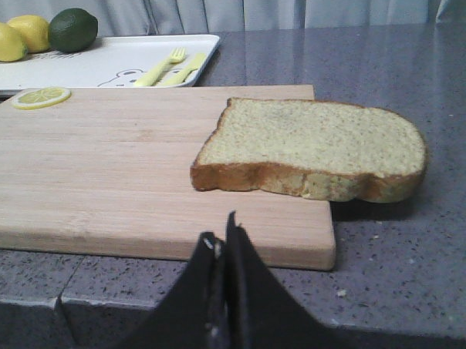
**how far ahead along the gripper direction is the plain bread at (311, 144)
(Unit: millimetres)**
Approx. 140 millimetres.

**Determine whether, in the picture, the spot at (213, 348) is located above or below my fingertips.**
Below.

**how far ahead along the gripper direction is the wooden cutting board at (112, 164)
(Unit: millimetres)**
Approx. 162 millimetres.

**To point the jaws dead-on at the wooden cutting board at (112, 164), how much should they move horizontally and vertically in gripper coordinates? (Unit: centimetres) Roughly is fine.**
Left: 8 centimetres, down: 3 centimetres.

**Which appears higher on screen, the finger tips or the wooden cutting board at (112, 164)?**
The wooden cutting board at (112, 164).

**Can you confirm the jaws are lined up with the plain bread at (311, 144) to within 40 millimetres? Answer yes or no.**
No.

